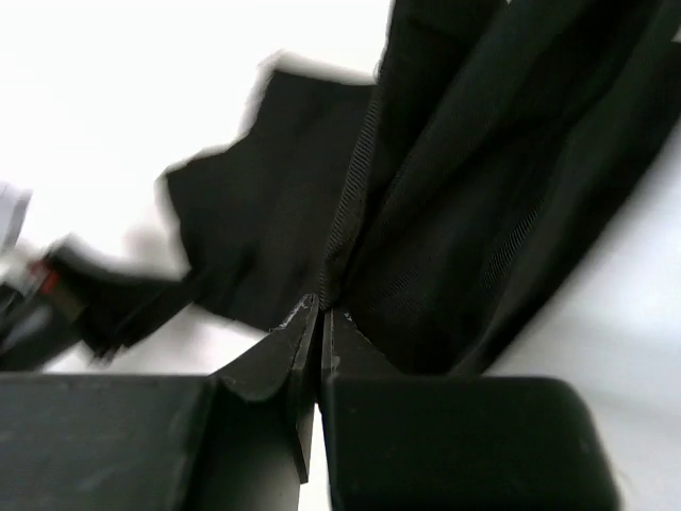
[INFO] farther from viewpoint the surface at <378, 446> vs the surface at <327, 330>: the surface at <327, 330>
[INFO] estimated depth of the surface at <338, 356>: 9 centimeters
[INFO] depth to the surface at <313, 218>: 34 centimeters
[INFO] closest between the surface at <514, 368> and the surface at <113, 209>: the surface at <514, 368>
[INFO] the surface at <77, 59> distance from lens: 47 centimeters
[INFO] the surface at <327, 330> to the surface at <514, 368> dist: 21 centimeters
